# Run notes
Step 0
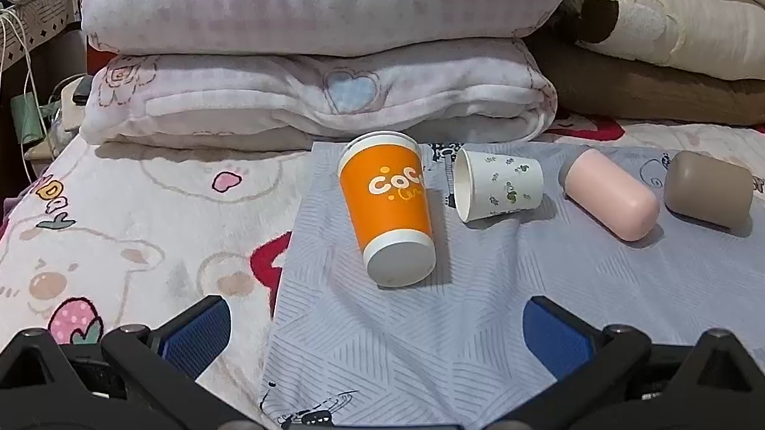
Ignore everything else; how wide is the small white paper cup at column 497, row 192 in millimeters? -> 60
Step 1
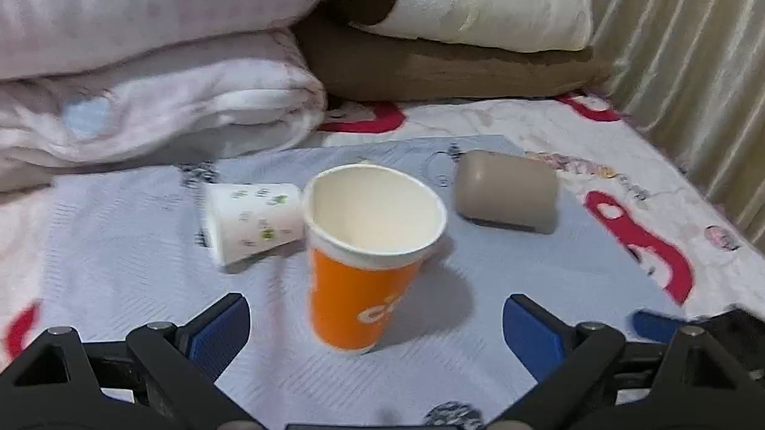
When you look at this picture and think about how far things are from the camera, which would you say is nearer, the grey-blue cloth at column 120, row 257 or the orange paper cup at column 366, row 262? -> orange paper cup
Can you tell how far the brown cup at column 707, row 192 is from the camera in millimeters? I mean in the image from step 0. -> 416
